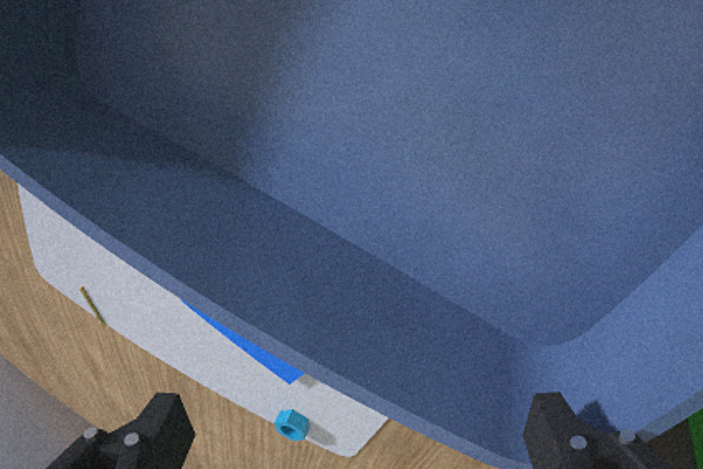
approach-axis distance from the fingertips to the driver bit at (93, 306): 13.0 centimetres
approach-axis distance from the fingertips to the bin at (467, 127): 4.3 centimetres
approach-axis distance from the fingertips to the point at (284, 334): 1.2 centimetres
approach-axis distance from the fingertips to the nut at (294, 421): 9.1 centimetres
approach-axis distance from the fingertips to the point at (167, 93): 7.1 centimetres
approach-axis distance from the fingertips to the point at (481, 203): 4.6 centimetres
